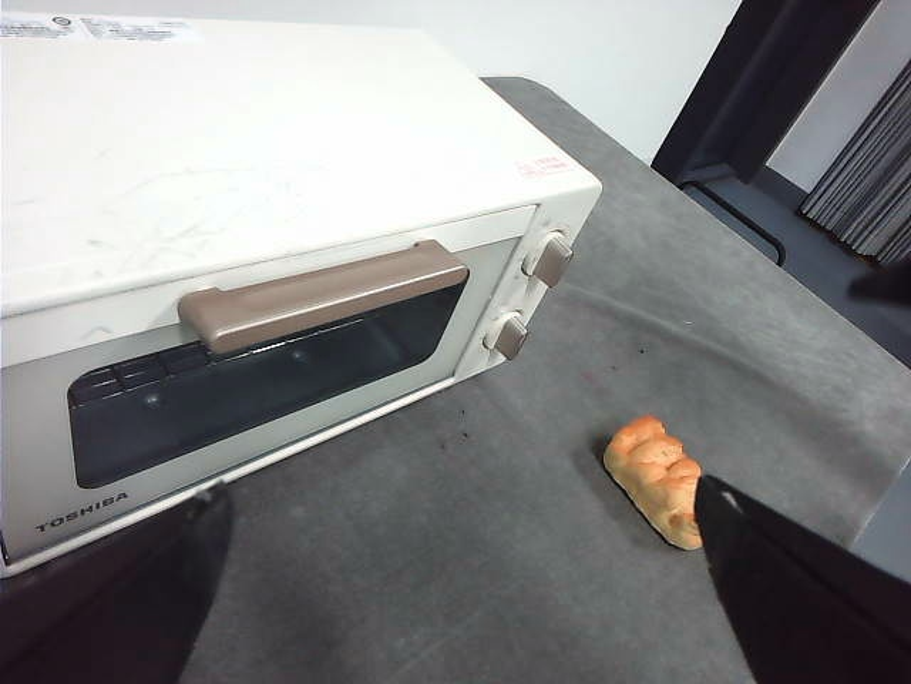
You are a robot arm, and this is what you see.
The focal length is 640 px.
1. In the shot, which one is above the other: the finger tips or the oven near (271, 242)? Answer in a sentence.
The oven near (271, 242) appears above the finger tips in the shot.
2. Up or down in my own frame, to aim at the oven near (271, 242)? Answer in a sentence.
Going by the hand-eye camera, the hand must shift toward the oven near (271, 242) up.
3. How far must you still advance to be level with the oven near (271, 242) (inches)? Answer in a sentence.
Ignoring sideways offset, the oven near (271, 242) is ahead of the fingertips along the gripper's pointing direction by 6.3 in.
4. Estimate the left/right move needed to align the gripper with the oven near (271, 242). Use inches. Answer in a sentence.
The sideways correction needed to align the end effector with the oven near (271, 242) is 3.2 in left.
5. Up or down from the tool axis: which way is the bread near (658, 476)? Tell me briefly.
Move the gripper down.
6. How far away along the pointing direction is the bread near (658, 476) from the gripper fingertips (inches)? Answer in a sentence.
Only counting the approach direction, the bread near (658, 476) is forward of the fingertip plane by 12.7 in.
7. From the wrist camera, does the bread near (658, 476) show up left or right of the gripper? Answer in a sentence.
The lateral correction needed for the bread near (658, 476) is to the right.
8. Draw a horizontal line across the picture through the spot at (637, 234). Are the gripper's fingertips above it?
No.
